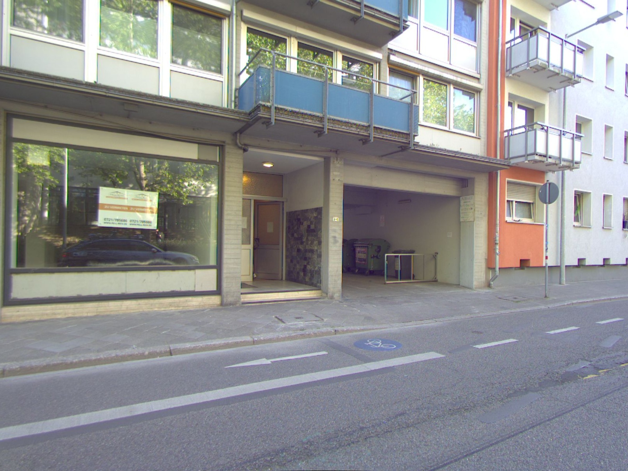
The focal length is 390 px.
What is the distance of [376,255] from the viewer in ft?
50.1

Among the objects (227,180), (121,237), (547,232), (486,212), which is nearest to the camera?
(227,180)

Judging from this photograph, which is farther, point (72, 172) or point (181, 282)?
point (72, 172)

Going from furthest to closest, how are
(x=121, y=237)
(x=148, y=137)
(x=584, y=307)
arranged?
1. (x=121, y=237)
2. (x=584, y=307)
3. (x=148, y=137)

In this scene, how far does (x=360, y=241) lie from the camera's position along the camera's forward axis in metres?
15.4

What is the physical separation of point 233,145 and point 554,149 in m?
9.97

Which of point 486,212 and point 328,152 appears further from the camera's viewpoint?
point 486,212

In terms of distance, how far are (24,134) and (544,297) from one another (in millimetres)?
12170

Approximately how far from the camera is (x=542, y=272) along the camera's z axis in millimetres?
13825

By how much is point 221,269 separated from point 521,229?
33.2 feet

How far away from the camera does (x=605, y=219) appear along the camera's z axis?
15.7 m

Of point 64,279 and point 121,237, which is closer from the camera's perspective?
point 64,279

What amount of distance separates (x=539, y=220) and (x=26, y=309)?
47.4 feet

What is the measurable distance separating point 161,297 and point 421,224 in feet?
31.3

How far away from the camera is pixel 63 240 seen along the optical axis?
712 inches

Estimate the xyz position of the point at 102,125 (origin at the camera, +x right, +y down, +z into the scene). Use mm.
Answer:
(-3895, -1956, 7294)

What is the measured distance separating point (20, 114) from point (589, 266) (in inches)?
733

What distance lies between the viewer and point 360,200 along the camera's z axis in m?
16.2

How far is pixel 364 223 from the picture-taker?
17.2 metres

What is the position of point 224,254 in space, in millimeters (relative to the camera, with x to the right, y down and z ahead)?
(-1883, 385, 8235)

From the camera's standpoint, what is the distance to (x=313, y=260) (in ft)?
32.6

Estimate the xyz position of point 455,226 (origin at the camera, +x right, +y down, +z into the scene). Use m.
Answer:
(4.73, -0.29, 12.72)

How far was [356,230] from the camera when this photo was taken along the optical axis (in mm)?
17701
